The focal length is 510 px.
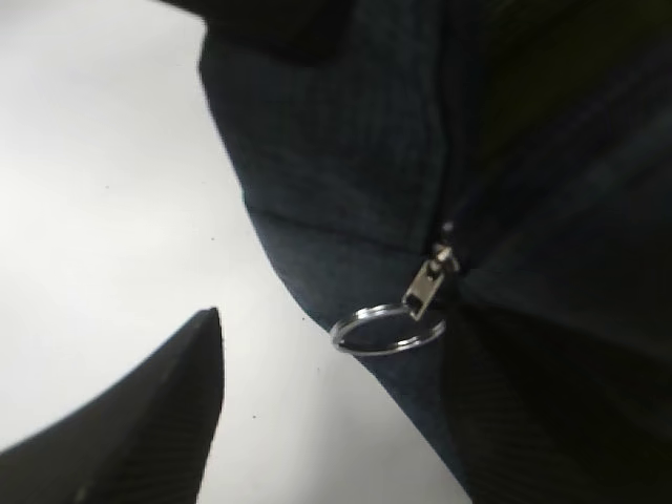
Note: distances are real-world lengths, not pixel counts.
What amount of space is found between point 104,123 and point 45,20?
11.6 centimetres

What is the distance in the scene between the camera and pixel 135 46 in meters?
0.310

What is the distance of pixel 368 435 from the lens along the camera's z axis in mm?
178

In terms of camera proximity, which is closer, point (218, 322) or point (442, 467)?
point (218, 322)

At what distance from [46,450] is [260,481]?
0.406 ft

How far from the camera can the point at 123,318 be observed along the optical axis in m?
0.216

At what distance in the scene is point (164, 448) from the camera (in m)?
0.080

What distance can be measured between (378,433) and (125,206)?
0.518ft

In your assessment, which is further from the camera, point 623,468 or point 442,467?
point 442,467

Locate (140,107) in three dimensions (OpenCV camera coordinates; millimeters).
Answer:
(-108, -68, 282)

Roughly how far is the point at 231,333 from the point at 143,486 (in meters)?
0.135

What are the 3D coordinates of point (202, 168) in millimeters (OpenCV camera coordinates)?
(-67, -32, 253)

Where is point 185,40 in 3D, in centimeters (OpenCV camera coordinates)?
(-9.1, -11.4, 30.7)

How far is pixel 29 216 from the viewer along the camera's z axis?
253mm

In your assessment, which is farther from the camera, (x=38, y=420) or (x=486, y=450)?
(x=38, y=420)

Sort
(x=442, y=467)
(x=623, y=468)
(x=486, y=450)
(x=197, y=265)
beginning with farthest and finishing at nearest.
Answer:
(x=197, y=265), (x=442, y=467), (x=486, y=450), (x=623, y=468)

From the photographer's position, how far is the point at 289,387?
0.191 meters

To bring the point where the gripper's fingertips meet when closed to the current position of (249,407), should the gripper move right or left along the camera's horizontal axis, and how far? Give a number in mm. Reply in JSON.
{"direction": "left", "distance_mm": 31}

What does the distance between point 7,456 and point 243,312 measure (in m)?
0.145

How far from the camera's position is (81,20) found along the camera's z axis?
331mm

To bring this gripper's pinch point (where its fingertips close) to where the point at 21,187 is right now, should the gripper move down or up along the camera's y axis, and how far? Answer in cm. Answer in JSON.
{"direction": "up", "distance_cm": 4.9}

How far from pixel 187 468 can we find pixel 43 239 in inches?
7.55

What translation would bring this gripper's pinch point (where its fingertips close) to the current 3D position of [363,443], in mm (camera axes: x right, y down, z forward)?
(10, 46, 56)

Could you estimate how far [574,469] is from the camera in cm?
6.3

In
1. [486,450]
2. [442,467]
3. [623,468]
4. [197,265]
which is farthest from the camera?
[197,265]

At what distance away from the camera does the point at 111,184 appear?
0.256 meters

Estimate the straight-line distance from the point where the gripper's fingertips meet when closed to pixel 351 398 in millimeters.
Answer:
73
